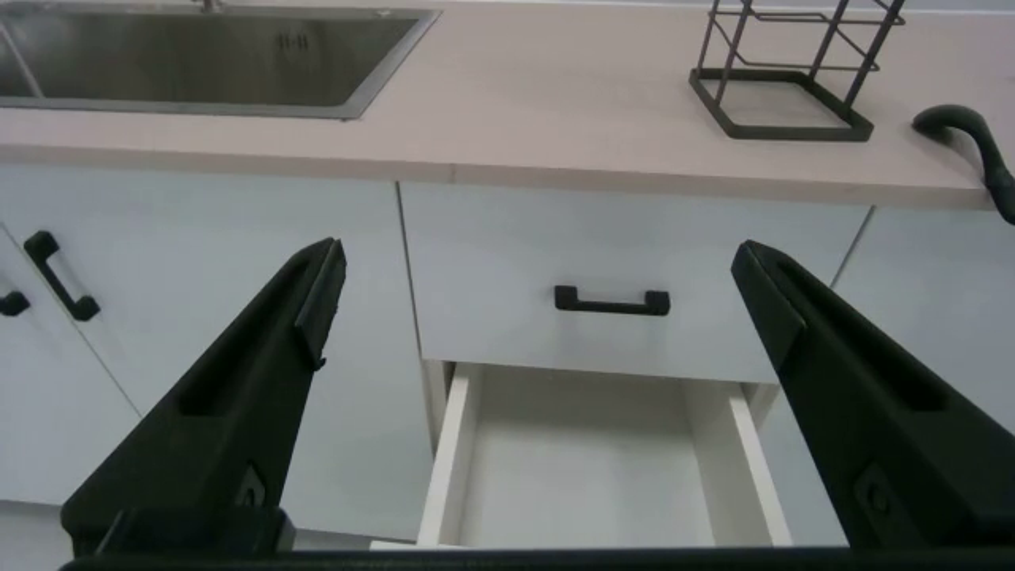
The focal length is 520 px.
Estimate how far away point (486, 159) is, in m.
0.39
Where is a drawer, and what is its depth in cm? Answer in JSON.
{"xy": [590, 460], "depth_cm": 65.9}
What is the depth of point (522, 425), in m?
0.69
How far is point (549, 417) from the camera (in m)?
0.70
